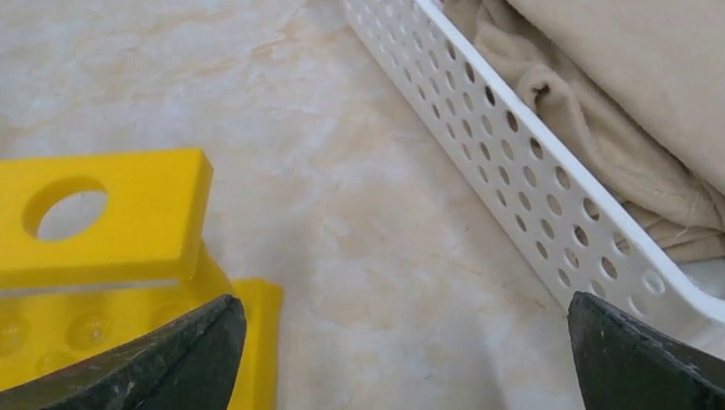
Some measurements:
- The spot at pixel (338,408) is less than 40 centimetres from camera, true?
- yes
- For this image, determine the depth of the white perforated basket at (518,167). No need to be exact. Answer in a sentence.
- The camera is 20 centimetres from the white perforated basket at (518,167).
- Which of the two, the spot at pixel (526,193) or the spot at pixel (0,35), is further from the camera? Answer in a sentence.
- The spot at pixel (0,35) is more distant.
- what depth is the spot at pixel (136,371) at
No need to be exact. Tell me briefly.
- Estimated at 10 centimetres.
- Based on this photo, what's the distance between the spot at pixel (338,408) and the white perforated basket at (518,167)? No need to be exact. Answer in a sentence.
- I get 11 centimetres.
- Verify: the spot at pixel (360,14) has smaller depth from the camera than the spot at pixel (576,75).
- no
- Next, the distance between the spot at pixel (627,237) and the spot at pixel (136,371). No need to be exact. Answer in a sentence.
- I'd say 12 centimetres.
